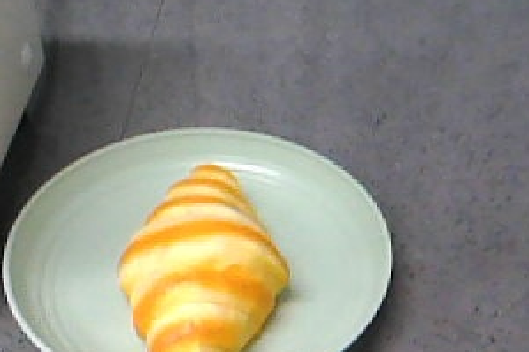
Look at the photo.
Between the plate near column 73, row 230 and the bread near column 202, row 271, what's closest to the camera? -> bread
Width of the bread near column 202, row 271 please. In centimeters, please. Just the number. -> 8.1
